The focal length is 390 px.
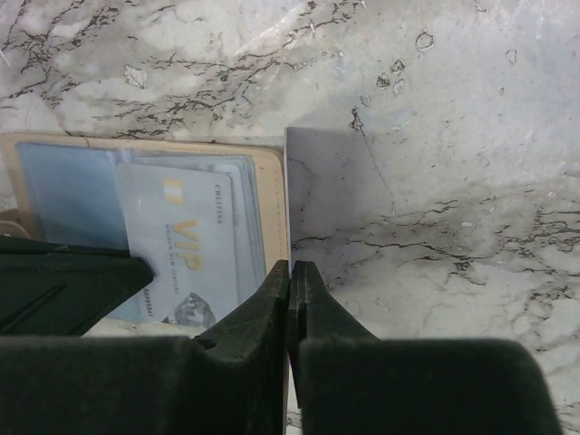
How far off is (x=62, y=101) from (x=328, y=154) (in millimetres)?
133

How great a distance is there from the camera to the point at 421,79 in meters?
0.135

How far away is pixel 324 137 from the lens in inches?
6.09

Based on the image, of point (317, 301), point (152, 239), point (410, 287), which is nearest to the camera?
point (317, 301)

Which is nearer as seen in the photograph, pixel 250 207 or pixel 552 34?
pixel 552 34

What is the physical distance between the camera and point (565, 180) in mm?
130

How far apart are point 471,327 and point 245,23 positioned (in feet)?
0.504

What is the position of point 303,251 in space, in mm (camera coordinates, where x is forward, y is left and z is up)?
(177, -6, -15)

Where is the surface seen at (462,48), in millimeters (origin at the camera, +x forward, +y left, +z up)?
(127, -58, 56)

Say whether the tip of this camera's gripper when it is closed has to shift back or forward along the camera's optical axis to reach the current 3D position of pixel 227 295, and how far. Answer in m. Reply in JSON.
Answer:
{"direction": "forward", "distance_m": 0.041}

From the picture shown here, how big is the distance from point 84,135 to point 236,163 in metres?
0.084

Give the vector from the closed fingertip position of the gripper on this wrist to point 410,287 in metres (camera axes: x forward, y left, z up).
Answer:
(0.016, -0.049, -0.011)

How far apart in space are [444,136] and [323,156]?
0.046 meters

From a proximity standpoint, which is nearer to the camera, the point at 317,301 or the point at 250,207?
the point at 317,301

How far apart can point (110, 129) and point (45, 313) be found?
87mm

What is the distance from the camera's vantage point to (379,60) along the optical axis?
0.453ft

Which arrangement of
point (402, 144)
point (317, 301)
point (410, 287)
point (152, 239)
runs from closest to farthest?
1. point (317, 301)
2. point (402, 144)
3. point (410, 287)
4. point (152, 239)

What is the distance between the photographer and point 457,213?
0.147 metres

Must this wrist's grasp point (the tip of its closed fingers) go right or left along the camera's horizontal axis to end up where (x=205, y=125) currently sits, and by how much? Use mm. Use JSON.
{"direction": "left", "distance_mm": 39}

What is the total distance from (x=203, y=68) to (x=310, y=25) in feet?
0.157

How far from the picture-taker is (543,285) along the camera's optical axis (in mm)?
145

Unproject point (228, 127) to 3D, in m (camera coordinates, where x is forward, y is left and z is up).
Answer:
(0.168, 0.026, 0.038)

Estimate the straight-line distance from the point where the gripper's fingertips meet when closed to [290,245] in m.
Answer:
0.029

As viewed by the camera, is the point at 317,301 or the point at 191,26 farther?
the point at 191,26

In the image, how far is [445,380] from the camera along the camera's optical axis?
0.101ft

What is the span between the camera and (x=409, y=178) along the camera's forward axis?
0.149 m

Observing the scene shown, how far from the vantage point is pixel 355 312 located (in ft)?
0.588
